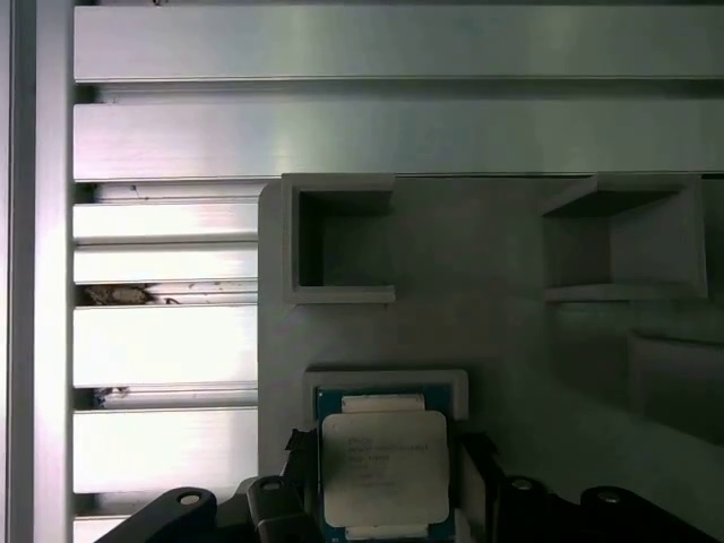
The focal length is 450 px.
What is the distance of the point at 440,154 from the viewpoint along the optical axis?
177 millimetres

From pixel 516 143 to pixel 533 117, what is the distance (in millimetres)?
13

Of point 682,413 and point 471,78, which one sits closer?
point 682,413

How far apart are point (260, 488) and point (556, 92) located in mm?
180

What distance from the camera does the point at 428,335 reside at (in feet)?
0.552

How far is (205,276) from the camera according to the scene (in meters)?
0.174

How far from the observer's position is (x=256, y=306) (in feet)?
0.565

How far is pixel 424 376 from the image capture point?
0.156m

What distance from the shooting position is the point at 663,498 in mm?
169

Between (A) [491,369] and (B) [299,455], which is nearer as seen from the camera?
(B) [299,455]

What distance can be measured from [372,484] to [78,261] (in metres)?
0.138

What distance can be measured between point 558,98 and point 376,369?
13.2cm

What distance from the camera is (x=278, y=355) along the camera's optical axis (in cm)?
16.7

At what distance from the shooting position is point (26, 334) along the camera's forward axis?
17.1cm

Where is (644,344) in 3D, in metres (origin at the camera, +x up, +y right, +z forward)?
(-0.025, 0.105, 0.165)

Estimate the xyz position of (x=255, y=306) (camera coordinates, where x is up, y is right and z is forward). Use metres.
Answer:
(-0.011, -0.041, 0.172)

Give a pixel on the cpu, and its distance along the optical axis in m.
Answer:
[387, 468], 0.144 m
